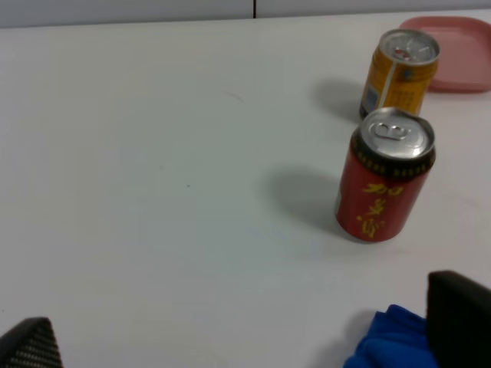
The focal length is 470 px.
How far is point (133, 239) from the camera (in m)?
0.449
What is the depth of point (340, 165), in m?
0.509
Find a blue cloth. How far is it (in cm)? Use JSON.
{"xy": [394, 343], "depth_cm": 35.3}
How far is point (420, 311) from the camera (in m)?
0.397
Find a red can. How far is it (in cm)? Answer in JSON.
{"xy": [391, 152], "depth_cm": 36.0}
